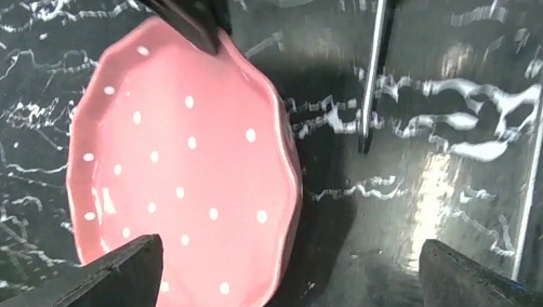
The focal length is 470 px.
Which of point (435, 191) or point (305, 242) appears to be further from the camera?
point (305, 242)

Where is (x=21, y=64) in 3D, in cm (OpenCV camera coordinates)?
(-23.3, -8.2, 45.5)

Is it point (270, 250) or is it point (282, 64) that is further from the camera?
point (282, 64)

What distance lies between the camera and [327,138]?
28.2 cm

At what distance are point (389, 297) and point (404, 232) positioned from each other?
3.6cm

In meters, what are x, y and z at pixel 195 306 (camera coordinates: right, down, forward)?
(-0.046, 0.094, 0.283)

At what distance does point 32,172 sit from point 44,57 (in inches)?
4.17

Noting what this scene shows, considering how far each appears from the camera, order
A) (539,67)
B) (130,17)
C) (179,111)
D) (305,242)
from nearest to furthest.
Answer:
(539,67) < (305,242) < (179,111) < (130,17)

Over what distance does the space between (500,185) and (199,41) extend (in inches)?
6.66

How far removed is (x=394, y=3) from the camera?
281 millimetres

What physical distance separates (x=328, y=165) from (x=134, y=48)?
14.5 cm

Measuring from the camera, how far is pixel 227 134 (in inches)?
10.68

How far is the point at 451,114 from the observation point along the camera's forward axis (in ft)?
0.817

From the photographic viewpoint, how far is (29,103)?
1.427 feet

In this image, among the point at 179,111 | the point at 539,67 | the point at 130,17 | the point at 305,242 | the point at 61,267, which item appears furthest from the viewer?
the point at 130,17

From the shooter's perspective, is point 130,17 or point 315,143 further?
point 130,17

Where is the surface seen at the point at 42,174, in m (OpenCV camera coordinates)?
(-0.193, 0.018, 0.404)

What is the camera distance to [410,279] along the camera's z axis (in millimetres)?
239

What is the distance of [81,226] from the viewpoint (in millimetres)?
332

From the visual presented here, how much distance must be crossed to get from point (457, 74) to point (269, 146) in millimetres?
109

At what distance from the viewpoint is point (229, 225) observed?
27.1cm

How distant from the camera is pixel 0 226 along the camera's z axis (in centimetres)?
41.6

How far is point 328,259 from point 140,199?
0.134 metres
